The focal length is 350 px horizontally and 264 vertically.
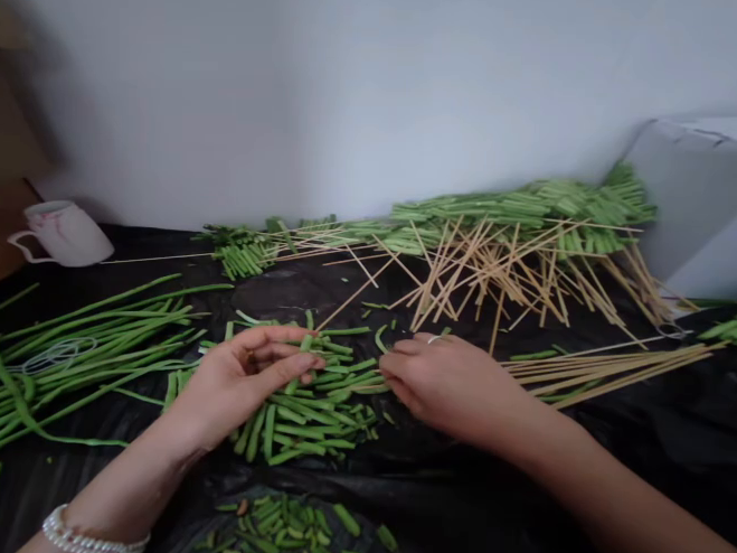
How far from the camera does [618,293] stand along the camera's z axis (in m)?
0.488

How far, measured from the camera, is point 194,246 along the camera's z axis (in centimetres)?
57.4

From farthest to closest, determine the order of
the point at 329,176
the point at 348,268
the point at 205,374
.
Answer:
the point at 329,176, the point at 348,268, the point at 205,374

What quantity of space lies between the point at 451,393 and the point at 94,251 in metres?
0.592

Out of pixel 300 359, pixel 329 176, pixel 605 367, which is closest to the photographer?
pixel 300 359

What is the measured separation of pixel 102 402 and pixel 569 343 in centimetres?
49.2

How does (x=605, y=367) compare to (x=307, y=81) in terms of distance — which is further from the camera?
(x=307, y=81)

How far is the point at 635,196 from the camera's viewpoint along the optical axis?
0.525m

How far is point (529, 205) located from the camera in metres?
0.486

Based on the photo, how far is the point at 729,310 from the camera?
45.0 cm

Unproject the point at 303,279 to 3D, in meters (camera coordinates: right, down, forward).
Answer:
(-0.098, 0.006, 0.502)

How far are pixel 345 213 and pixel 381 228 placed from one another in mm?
107

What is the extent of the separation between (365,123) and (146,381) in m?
0.586

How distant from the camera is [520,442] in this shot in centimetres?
20.8

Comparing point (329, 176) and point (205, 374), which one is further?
point (329, 176)

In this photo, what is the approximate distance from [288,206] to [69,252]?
368 mm

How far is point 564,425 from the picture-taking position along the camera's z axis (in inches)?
8.69

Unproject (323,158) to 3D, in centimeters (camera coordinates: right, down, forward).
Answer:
(-8.4, -26.5, 60.5)

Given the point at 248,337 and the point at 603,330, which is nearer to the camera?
the point at 248,337

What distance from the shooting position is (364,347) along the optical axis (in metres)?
0.385

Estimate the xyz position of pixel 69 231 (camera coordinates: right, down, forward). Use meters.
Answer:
(-0.454, -0.090, 0.474)

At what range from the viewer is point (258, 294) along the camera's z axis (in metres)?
0.468

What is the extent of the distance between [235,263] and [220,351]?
0.995ft
